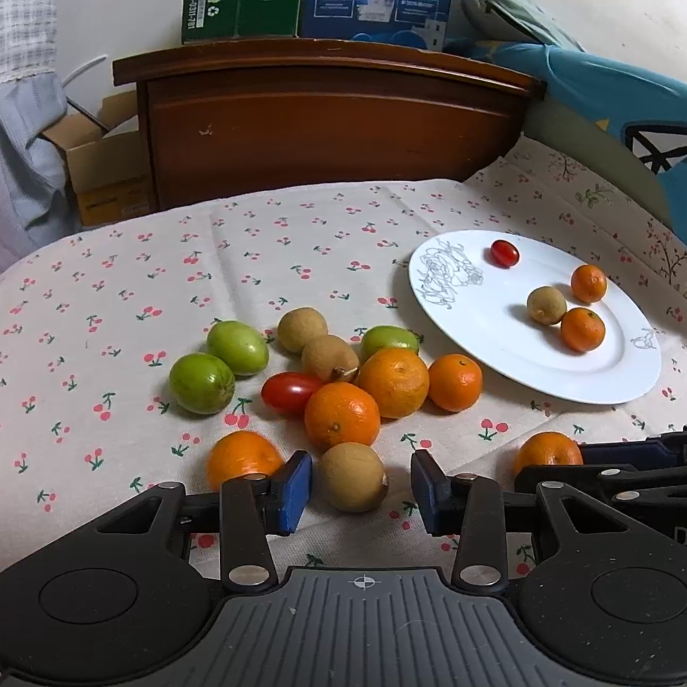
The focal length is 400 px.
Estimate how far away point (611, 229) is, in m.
0.331
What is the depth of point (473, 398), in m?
0.192
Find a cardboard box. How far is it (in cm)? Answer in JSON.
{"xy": [101, 169], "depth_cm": 40.2}
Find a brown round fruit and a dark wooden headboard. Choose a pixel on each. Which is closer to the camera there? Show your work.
Brown round fruit: at (354, 477), depth ≈ 14.3 cm
Dark wooden headboard: at (323, 122), depth ≈ 36.5 cm
Comparison: 14.3 < 36.5
Closer: brown round fruit
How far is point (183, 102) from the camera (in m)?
0.301
